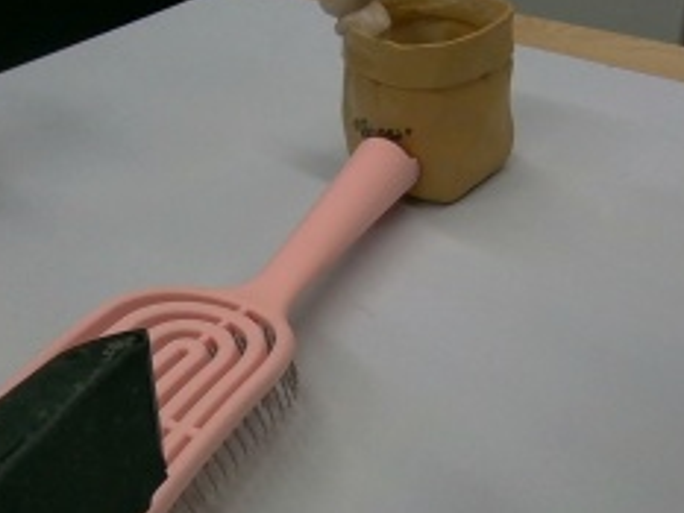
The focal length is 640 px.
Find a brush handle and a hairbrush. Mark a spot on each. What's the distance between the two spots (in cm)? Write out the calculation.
Brush handle: pixel (377, 174), depth ≈ 27.5 cm
Hairbrush: pixel (218, 329), depth ≈ 21.5 cm
Gap across the image ≈ 8.4 cm
Depth gap = 27.5 - 21.5 = 6.0 cm
Distance = √(gap across the image² + depth gap²) = √(8.4² + 6.0²) = 10.3 cm
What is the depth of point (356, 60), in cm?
27.7
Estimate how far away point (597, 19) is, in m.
1.44
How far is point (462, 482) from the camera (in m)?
0.20
